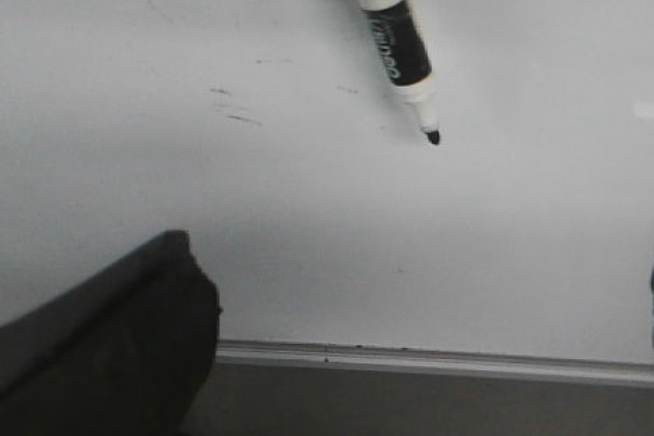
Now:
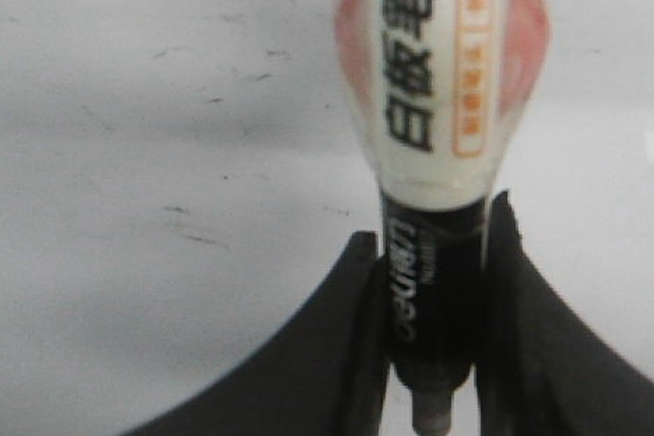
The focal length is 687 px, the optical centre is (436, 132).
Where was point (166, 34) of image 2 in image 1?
out of view
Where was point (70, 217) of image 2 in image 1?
[135, 100]
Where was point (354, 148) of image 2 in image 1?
[358, 34]
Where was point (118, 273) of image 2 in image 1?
[172, 149]
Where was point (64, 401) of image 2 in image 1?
hidden
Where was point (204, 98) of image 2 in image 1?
out of view
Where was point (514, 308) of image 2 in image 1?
on the gripper
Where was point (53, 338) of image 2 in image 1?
[118, 212]
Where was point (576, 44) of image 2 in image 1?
out of view
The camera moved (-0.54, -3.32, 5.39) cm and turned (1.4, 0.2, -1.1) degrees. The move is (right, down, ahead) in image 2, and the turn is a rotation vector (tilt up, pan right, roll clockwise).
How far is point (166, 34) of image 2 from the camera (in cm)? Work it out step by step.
In image 1: out of view, so can't triangulate
Depth by eye: about 16.4 cm
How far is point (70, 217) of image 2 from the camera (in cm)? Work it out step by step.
In image 1: (135, 100)
Lens distortion: small
With the camera's turn undone = (135, 100) rotated by (-1.4, -0.2, 1.1) degrees = (133, 111)
Shift in y = 111 - 217 = -106 px
Pixels from centre = 111 - 132 = -21 px
Depth = (focal length * move down - pixels from centre * move ahead) / shift = (687 * (-3.32) - (-21) * 5.39) / (-106) = (-2280.84 - (-113.19)) / (-106) = -2167.65 / (-106) = 20.4 cm
